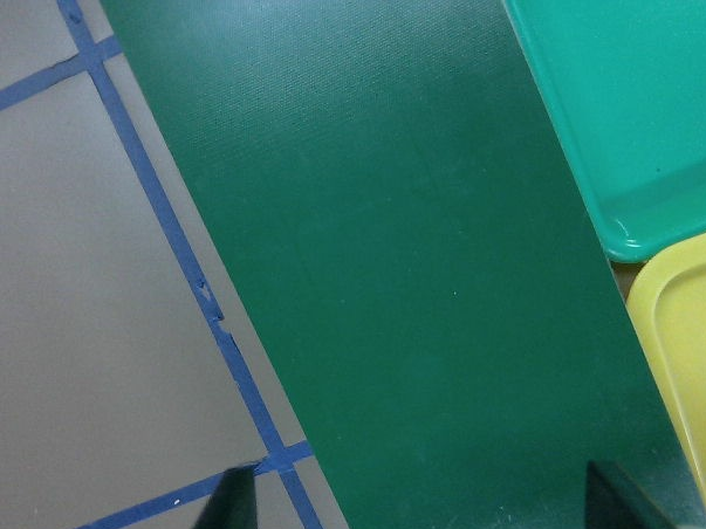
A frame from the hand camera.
What two moves in the plane normal to the approach direction would put the TCP in line with the yellow tray @ (x=687, y=304)?
Answer: Right: 0.156m, up: 0.030m
How far must the jaws travel forward to reach the level of the yellow tray @ (x=687, y=304)?
Answer: Approx. 0.139m
